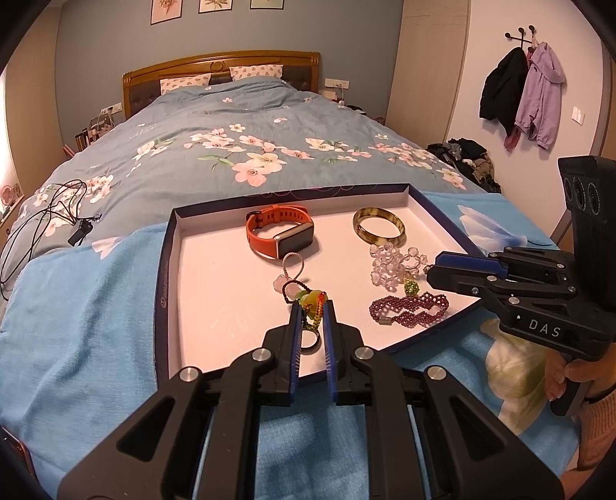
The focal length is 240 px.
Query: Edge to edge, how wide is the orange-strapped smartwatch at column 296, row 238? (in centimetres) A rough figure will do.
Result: 6cm
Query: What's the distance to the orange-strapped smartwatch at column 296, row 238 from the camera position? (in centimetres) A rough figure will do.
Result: 21cm
